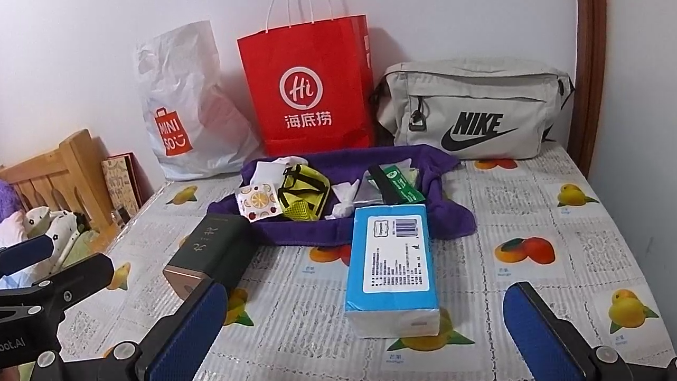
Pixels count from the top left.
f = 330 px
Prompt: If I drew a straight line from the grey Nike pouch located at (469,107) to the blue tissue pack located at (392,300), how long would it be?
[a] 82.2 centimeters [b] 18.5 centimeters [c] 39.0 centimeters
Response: [c]

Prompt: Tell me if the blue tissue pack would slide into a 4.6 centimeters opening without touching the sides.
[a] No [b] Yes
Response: [a]

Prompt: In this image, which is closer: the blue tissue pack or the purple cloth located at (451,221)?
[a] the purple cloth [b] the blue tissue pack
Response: [b]

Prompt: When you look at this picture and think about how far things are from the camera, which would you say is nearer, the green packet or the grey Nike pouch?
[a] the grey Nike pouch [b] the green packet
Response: [b]

